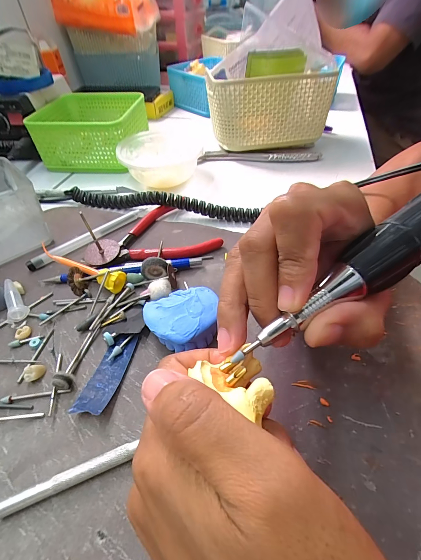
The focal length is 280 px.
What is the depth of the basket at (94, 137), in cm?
41.3
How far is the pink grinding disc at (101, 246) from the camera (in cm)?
24.8
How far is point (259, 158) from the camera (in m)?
0.400
